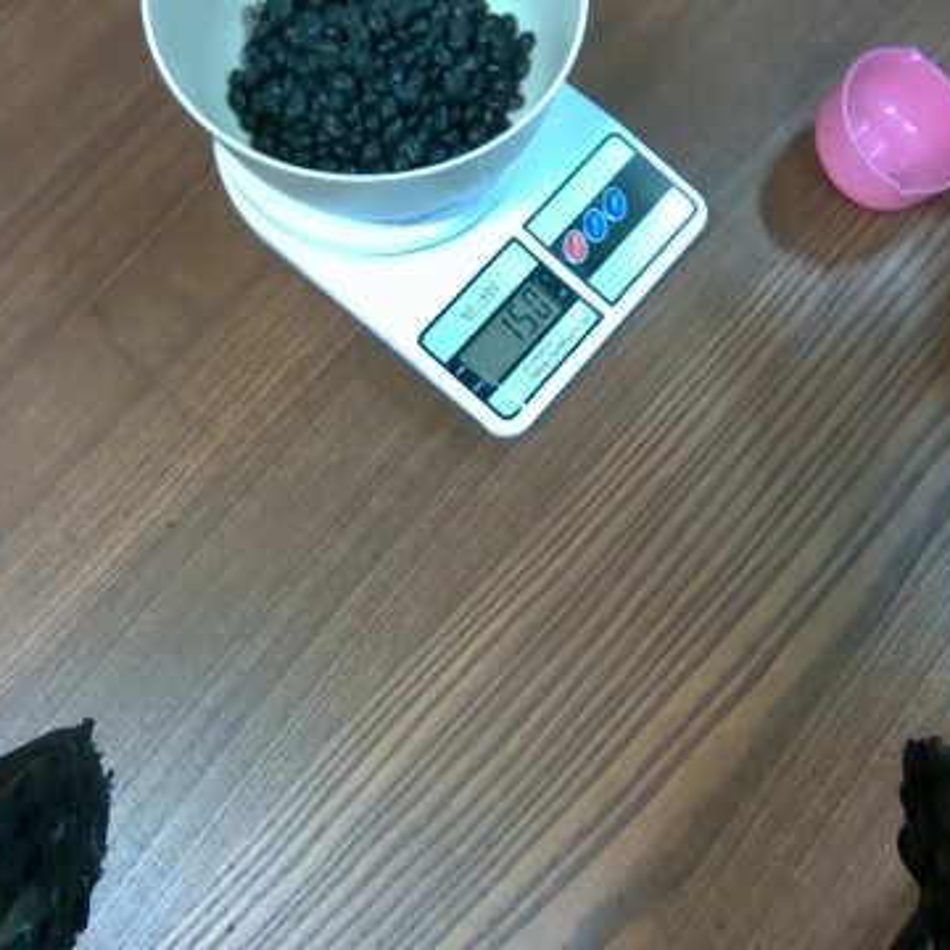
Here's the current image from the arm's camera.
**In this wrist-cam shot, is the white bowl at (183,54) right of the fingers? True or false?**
false

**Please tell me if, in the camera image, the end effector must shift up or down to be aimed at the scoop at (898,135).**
up

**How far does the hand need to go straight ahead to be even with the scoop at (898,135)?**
around 37.9 cm

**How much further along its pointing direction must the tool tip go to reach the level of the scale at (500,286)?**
around 31.2 cm

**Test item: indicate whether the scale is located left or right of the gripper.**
left

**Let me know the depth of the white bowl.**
around 32.7 cm

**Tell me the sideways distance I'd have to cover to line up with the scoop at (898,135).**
18.4 cm to the right

